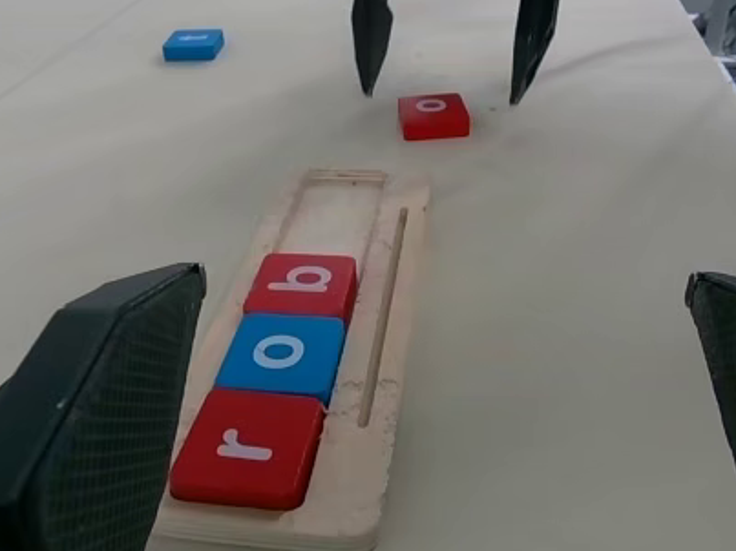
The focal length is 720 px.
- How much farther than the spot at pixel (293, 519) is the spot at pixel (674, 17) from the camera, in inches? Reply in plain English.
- The distance from the camera to the spot at pixel (674, 17) exceeds that to the spot at pixel (293, 519) by 11.3 inches.
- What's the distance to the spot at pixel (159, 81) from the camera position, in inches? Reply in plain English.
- The z-distance from the camera to the spot at pixel (159, 81) is 15.8 inches.
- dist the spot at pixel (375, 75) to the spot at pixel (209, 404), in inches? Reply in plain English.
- The 3D distance between the spot at pixel (375, 75) and the spot at pixel (209, 404) comes to 8.6 inches.
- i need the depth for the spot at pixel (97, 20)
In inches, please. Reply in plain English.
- From where the picture was taken, the spot at pixel (97, 20) is about 19.8 inches away.
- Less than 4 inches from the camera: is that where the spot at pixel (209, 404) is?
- no
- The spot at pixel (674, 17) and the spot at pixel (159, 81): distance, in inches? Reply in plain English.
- The real-world distance between the spot at pixel (674, 17) and the spot at pixel (159, 81) is approximately 12.6 inches.
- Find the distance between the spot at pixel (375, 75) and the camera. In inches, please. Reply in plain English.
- Looking through the camera, the spot at pixel (375, 75) is about 13.8 inches away.
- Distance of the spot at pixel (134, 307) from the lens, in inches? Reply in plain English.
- In camera coordinates, the spot at pixel (134, 307) has a depth of 3.1 inches.
